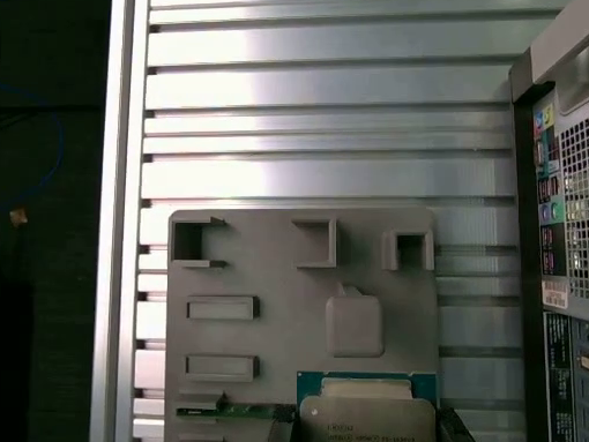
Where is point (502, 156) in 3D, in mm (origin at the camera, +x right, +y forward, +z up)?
(170, 369, 53)

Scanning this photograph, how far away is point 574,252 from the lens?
296mm

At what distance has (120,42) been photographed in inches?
16.03

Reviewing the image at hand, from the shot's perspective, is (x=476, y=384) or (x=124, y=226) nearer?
(x=476, y=384)

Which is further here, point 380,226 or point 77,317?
point 77,317

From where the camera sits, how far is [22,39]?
132.0 centimetres

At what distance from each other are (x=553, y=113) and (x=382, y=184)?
0.437ft

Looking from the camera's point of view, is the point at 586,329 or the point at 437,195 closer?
the point at 586,329

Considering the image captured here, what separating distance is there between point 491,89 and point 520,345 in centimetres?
20.8

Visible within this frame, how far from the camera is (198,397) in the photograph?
35.8 centimetres

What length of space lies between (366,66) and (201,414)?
0.310 metres

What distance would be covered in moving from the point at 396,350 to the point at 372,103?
203 millimetres

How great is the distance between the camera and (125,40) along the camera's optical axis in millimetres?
410

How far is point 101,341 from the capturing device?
388 mm

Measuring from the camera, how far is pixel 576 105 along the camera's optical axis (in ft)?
0.941

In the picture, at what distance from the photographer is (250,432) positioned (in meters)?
0.362

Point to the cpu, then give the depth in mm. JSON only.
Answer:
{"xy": [366, 435], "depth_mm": 128}

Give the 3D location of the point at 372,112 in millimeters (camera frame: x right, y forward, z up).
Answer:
(66, 382, 92)
